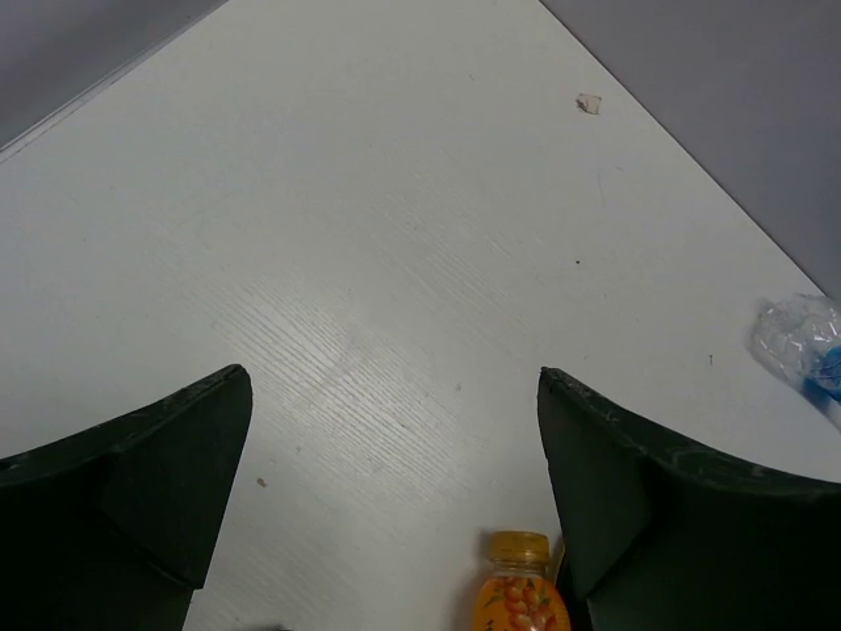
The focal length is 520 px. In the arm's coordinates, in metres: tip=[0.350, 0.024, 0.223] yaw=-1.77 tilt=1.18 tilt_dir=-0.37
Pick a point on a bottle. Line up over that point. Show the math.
Bottle: at (518, 598)
Where the gripper would land: (284, 422)
Error right in the image ≈ 0.142 m
Error up in the image ≈ -0.107 m
Image right, in the arm's axes = (cos(yaw), sin(yaw)) = (cos(-1.77), sin(-1.77)) = (-0.198, -0.980)
Image up, in the arm's axes = (-sin(yaw), cos(yaw)) = (0.980, -0.198)
Move = error right × image right + error up × image up = 0.142 × (-0.198, -0.980) + (-0.107) × (0.980, -0.198) = (-0.133, -0.118) m
Goal = tip + move = (0.350, 0.024) + (-0.133, -0.118) = (0.217, -0.094) m
Length of the move = √((-0.133)² + (-0.118)²) = 0.178 m
Lined up before moving (within 0.02 m)? 0.178 ≥ 0.02, so no
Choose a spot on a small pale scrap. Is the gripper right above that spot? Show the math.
Small pale scrap: at (588, 104)
Where the gripper would land: (284, 422)
Error right in the image ≈ 0.259 m
Error up in the image ≈ 0.301 m
Image right, in the arm's axes = (cos(yaw), sin(yaw)) = (cos(-1.77), sin(-1.77)) = (-0.198, -0.980)
Image up, in the arm's axes = (-sin(yaw), cos(yaw)) = (0.980, -0.198)
Move = error right × image right + error up × image up = 0.259 × (-0.198, -0.980) + 0.301 × (0.980, -0.198) = (0.244, -0.313) m
Goal = tip + move = (0.350, 0.024) + (0.244, -0.313) = (0.594, -0.289) m
Length of the move = √(0.244² + (-0.313)²) = 0.397 m
Lined up (within 0.02 m)? 0.397 ≥ 0.02, so no
